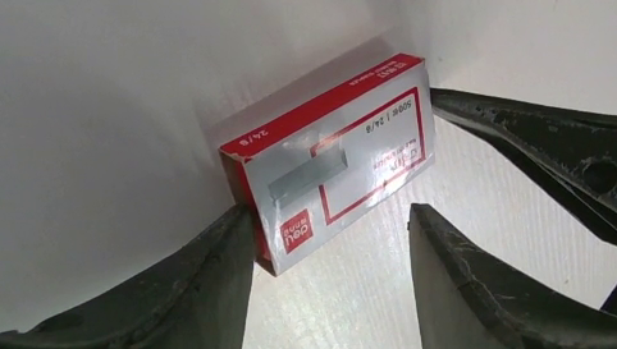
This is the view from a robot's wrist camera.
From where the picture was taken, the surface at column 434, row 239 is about 113 millimetres away.
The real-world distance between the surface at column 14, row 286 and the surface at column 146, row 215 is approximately 31 millimetres.
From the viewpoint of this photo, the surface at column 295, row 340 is 184 millimetres away.
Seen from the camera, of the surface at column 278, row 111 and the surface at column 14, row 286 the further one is the surface at column 278, row 111.
